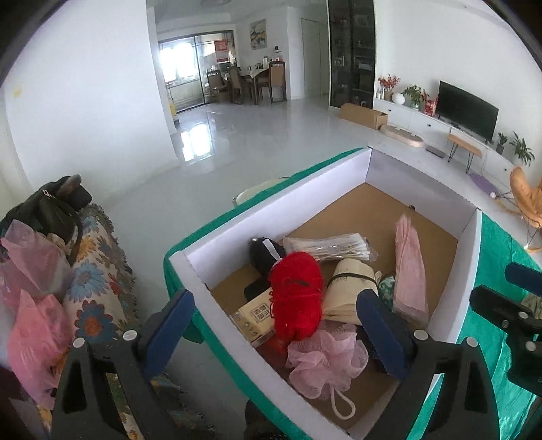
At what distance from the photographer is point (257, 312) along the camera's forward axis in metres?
0.26

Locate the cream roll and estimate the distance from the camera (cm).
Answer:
(349, 288), 25.6 cm

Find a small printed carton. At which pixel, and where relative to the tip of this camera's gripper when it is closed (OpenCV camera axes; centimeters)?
[255, 317], offset (-2.4, 7.5, 12.6)

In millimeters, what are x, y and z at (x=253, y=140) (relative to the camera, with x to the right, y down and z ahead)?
(-221, -1010, 2097)

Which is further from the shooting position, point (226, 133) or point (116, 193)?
point (226, 133)

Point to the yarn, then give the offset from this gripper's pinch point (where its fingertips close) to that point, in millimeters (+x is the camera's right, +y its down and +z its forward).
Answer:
(296, 295), offset (26, 35, 98)

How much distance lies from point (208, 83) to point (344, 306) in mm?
4999

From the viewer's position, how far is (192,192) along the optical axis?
4.857 ft

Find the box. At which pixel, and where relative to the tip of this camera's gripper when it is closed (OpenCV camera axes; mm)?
[271,217], offset (-5, -61, 202)

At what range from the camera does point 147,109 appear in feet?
4.11

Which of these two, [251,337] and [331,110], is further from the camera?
[331,110]

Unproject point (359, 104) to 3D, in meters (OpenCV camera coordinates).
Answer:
(1.264, -1.921, 2.485)

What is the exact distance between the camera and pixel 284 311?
218 mm

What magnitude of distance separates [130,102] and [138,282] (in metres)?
1.38

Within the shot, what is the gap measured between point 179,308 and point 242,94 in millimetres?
4412

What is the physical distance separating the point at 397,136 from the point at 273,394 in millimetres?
2770

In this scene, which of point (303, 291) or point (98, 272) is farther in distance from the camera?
point (98, 272)

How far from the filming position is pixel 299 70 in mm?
3115

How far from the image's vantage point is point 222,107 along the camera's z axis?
3494mm

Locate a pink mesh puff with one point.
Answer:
(322, 363)

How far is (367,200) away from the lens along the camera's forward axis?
0.44 metres

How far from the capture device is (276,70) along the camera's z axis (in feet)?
9.82
